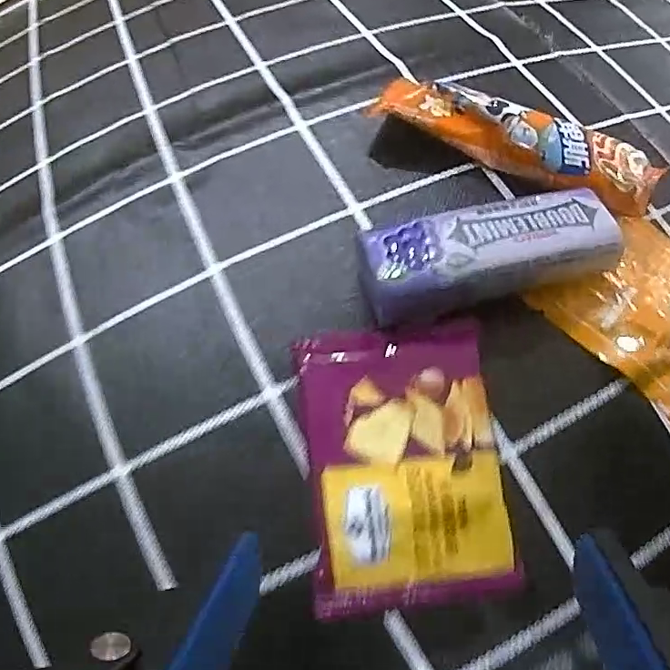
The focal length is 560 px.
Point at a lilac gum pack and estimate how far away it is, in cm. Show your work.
Location: (486, 254)
Opposite edges: (476, 206), (499, 297)
Size in pixels = √((499 - 476)² + (297 - 206)²) = 94 px
Real size ≈ 2.7 cm
Depth = focal length · real size / size in pixels = 560 · 2.7 / 94 = 16.1 cm
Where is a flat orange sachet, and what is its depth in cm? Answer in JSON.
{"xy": [641, 330], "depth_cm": 16.3}
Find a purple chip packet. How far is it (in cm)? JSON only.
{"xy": [405, 476], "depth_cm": 13.8}
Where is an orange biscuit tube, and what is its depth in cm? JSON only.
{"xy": [522, 138], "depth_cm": 17.1}
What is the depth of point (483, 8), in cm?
22.6
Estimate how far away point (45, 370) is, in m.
0.148
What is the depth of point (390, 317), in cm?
15.0
